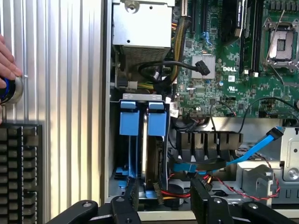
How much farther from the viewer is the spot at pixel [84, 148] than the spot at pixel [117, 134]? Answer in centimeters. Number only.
12.4
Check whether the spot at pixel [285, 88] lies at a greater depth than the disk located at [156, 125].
Yes.
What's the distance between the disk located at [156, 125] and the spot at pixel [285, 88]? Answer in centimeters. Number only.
31.6
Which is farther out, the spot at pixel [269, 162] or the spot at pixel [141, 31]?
spot at pixel [269, 162]
